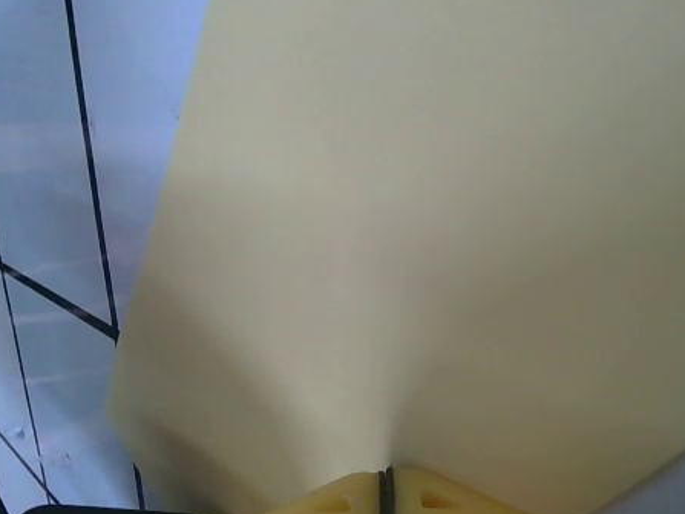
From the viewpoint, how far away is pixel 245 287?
11.4 centimetres

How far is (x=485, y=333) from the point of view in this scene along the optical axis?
0.248 ft

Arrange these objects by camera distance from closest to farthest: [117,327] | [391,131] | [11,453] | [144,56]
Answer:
[391,131] → [144,56] → [117,327] → [11,453]

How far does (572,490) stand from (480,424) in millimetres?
14

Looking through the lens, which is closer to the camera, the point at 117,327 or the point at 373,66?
the point at 373,66

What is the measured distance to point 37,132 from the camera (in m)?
0.18

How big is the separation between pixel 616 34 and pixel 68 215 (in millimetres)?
155

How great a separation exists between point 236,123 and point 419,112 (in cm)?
4.0

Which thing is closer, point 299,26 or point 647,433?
point 647,433

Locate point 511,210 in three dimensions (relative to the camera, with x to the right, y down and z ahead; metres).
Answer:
(0.020, -0.005, 0.070)

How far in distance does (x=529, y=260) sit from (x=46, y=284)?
0.18 m

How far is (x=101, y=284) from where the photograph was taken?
166 mm

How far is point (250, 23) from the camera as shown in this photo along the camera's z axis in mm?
97

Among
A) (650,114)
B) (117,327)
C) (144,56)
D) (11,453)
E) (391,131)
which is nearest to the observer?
(650,114)

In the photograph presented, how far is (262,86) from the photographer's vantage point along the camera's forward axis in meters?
0.10

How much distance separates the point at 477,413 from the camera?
0.08 m

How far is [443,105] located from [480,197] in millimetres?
12

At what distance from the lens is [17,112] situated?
0.18 meters

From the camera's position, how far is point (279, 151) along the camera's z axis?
0.10 meters

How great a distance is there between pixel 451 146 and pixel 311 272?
3.5cm

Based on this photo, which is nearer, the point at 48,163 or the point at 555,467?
the point at 555,467

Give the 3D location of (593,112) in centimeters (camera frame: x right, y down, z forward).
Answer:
(2.5, -1.5, 6.0)

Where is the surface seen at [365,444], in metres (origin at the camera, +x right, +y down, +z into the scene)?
(0.004, 0.031, 0.098)
